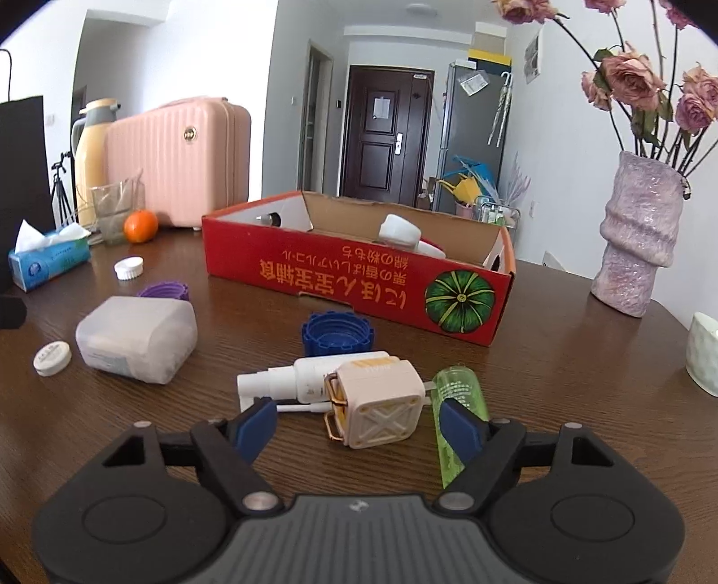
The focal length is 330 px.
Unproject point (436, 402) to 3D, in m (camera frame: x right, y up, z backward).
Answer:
(0.044, -0.045, -0.187)

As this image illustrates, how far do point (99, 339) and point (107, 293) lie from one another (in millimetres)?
172

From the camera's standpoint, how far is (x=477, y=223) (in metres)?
0.438

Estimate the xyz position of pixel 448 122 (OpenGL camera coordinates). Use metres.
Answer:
(0.766, 1.748, -2.434)

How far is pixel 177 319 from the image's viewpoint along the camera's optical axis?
21.2 cm

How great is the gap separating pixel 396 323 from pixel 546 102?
1836mm

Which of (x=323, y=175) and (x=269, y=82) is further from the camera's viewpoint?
(x=323, y=175)

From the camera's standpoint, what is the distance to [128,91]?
2244mm

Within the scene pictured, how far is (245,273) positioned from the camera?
13.47 inches

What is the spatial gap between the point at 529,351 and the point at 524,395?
70 millimetres

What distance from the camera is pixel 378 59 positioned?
350.8 cm

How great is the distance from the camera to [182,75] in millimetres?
2134

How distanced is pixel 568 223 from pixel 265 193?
245.2 centimetres

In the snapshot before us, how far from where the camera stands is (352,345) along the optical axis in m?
0.229

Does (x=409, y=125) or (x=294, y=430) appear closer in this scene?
(x=294, y=430)

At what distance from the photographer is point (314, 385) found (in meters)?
0.192

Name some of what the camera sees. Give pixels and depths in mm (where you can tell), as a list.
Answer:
- white spray bottle (310, 378): 192 mm
- blue cap (337, 334): 260 mm
- cream cube-shaped case (382, 404): 163 mm
- dark wooden table (561, 360): 272 mm
- red cardboard box (359, 279): 294 mm
- green tube (458, 395)

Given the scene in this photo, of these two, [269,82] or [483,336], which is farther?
[269,82]
